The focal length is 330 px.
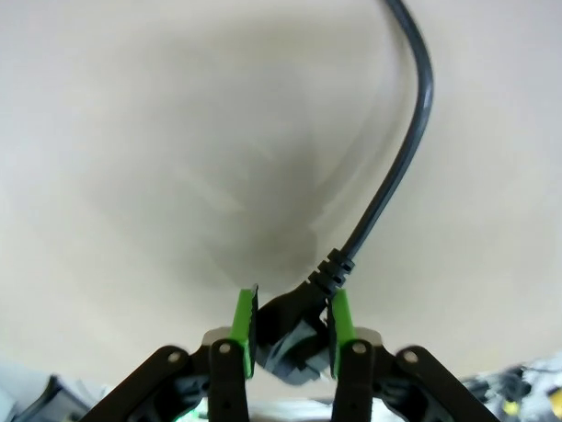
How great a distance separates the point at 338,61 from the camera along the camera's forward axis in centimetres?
12.8

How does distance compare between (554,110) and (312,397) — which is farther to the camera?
(312,397)

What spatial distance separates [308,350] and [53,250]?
176 millimetres

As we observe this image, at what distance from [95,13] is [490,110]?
19.1 cm

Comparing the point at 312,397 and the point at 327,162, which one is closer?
the point at 327,162

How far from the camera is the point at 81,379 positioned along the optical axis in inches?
10.32

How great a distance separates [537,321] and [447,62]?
0.202m

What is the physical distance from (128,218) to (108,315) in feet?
0.297

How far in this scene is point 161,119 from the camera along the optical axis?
0.144 meters

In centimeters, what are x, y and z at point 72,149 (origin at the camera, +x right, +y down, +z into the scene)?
(-11.2, -3.4, 15.3)

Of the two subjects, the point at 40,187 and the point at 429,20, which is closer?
the point at 429,20

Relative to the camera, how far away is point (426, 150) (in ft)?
0.466

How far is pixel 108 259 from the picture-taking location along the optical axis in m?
0.185

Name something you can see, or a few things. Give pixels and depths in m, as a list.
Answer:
- plug (292, 342): 0.133 m

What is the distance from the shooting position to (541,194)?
0.478ft

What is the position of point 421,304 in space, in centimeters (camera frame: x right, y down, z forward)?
(8.5, 5.6, 18.4)

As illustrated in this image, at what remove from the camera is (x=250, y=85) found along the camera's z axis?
13.5cm

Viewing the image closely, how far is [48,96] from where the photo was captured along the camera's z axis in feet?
0.458
